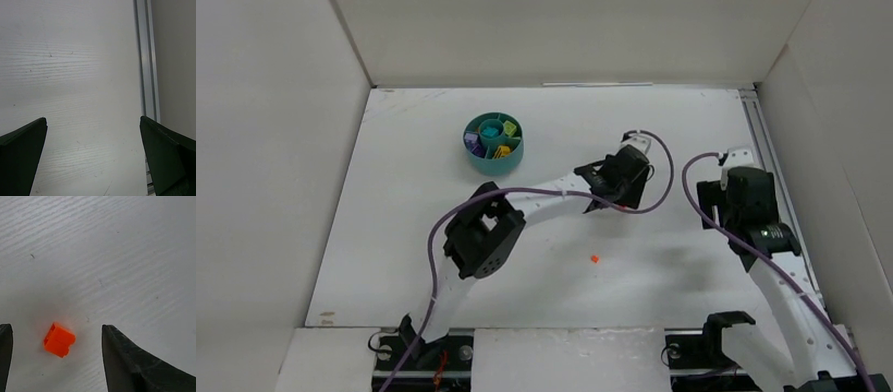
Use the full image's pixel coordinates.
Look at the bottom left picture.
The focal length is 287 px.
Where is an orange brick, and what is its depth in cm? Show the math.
Position in the image: (59, 339)
Edges: (51, 353), (66, 328)
Span in the image = √((66 - 51)² + (353 - 328)²) = 29 px
Physical span ≈ 1.7 cm
Depth = focal length · physical span / span in the image = 287 · 1.7 / 29 = 16.8 cm
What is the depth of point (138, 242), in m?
0.187
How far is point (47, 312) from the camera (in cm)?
18.4
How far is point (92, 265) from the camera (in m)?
0.185
